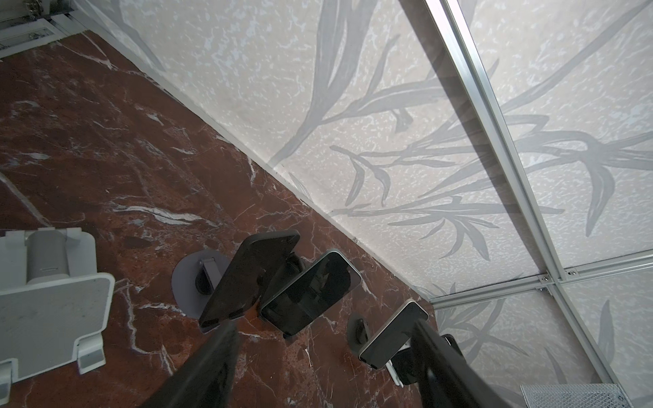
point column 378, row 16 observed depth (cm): 33.1
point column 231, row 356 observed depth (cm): 8.7
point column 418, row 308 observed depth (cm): 43.6
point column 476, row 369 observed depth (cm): 73.1
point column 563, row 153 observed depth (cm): 44.9
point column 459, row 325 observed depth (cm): 82.5
